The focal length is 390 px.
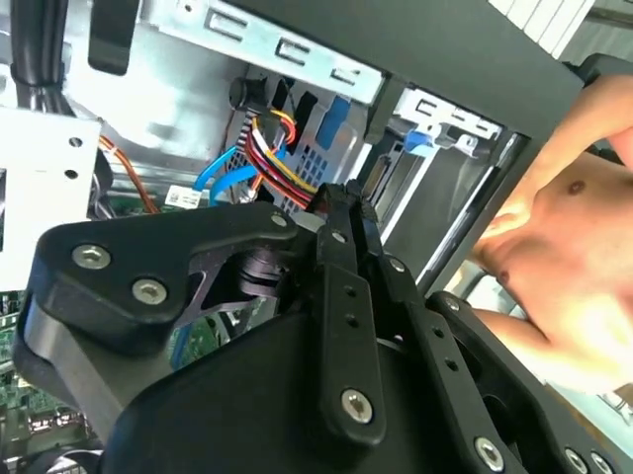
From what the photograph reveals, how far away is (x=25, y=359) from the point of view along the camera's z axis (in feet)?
0.24

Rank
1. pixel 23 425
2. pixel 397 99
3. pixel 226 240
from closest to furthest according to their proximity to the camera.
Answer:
1. pixel 226 240
2. pixel 397 99
3. pixel 23 425

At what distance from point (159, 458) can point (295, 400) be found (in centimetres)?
2.4

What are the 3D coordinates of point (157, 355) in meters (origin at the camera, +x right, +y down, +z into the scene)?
(-0.028, 0.021, 0.070)

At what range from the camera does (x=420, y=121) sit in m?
0.17

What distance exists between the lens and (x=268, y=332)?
0.259 feet

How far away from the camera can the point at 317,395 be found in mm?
62

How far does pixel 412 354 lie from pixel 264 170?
0.340ft

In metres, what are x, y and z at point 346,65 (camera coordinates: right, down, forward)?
(0.011, -0.056, 0.130)

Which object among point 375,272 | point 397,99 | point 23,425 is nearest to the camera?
point 375,272

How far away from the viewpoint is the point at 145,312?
6.5cm

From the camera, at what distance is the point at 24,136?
0.10m

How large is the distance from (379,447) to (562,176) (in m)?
0.83

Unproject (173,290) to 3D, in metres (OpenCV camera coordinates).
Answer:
(-0.026, 0.010, 0.072)

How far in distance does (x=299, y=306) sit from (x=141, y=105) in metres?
0.23

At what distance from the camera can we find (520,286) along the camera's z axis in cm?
76.0

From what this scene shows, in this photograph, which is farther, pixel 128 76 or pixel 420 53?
pixel 128 76

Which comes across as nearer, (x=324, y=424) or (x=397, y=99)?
(x=324, y=424)

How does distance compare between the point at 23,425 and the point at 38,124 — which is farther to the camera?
the point at 23,425

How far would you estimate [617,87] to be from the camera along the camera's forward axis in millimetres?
590

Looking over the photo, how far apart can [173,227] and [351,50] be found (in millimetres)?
80

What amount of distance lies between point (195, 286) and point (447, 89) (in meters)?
0.12

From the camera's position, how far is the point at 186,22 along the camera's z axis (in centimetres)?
9.8
